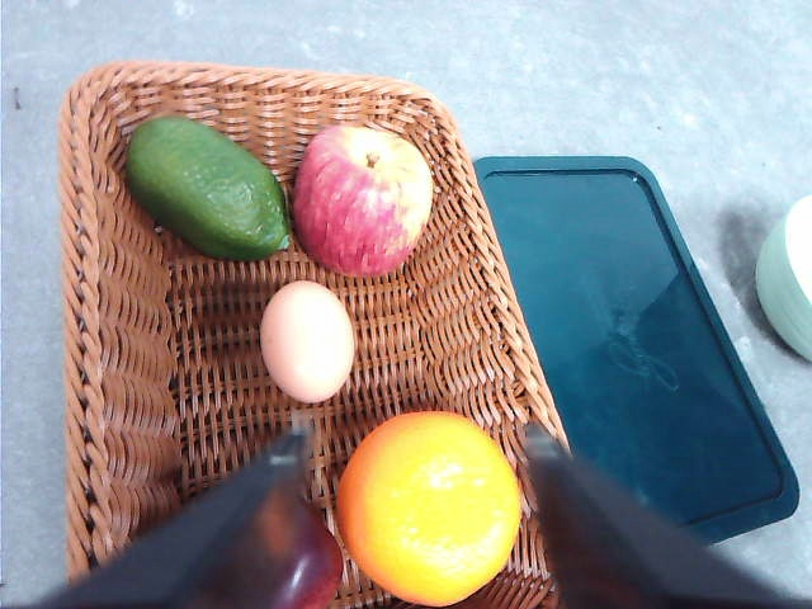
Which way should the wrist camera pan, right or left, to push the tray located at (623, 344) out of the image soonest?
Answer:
left
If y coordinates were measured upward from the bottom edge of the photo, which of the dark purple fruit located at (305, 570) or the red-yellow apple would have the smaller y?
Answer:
the dark purple fruit
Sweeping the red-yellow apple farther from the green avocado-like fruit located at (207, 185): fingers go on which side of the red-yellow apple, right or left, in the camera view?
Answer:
left
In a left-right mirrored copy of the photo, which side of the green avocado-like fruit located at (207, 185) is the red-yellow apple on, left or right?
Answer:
left
